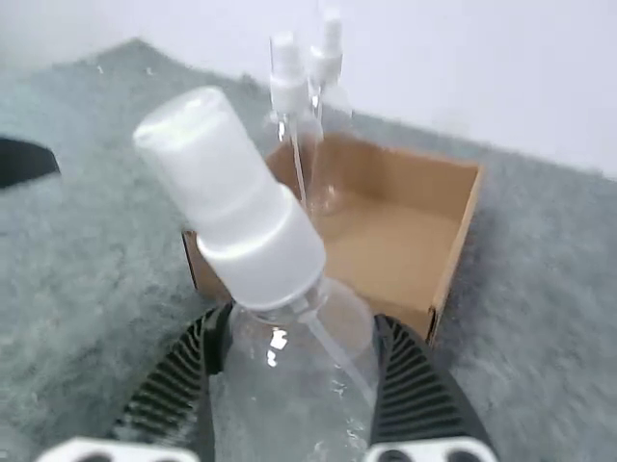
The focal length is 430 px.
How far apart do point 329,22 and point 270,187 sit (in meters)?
0.219

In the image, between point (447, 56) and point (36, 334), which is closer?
point (36, 334)

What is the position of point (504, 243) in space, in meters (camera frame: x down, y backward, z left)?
(0.009, -0.343, -0.147)

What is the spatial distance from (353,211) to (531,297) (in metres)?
0.151

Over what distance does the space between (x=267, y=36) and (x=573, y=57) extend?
13.31 inches

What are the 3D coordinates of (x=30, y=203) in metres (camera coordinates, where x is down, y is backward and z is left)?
(-0.025, -0.374, 0.246)

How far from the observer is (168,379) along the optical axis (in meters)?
0.094

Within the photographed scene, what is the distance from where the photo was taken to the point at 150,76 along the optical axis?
0.597m

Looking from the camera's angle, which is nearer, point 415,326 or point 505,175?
point 415,326

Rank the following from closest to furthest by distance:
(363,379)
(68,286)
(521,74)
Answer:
(363,379) → (68,286) → (521,74)

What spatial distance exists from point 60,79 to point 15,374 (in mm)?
478

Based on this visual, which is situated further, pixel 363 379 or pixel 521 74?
pixel 521 74

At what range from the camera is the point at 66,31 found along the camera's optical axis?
30.08 inches

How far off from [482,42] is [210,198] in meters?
0.412

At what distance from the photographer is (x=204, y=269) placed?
0.926ft

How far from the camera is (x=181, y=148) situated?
0.250ft

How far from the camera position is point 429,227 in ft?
1.158

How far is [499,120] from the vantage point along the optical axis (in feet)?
1.442

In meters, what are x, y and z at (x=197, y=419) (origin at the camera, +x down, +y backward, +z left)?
(0.037, -0.086, 0.024)

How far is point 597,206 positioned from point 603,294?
0.109m

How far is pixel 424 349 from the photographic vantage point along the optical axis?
0.105 meters

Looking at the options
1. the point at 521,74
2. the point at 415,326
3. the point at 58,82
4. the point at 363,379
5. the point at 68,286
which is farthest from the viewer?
the point at 58,82

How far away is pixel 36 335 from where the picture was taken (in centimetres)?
26.9
